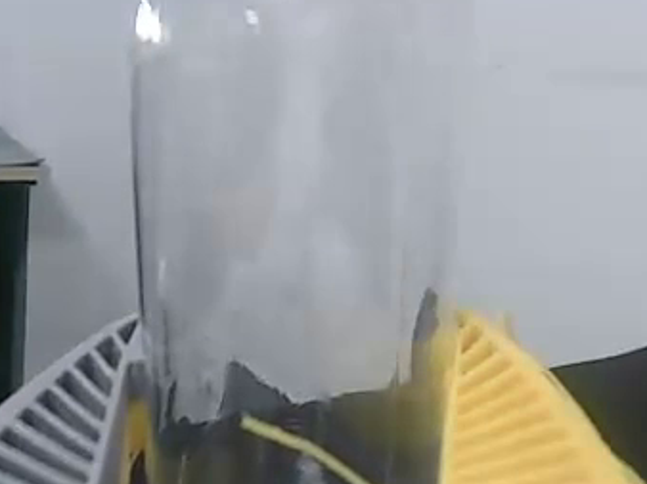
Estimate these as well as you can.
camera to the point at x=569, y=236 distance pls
64.0 centimetres
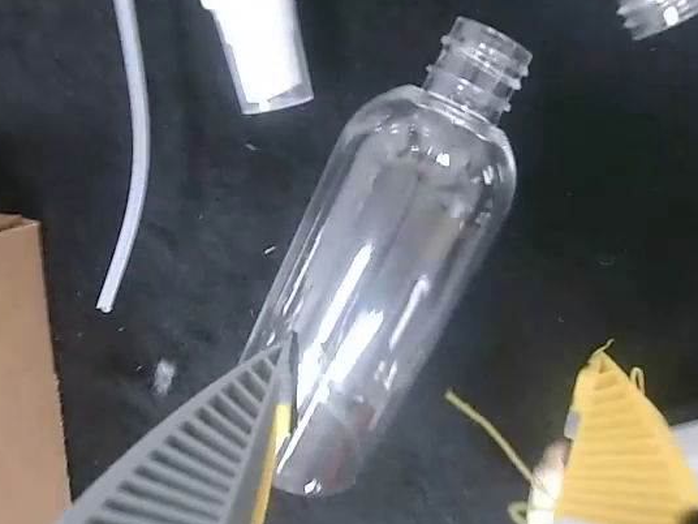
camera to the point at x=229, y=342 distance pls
18.9 centimetres
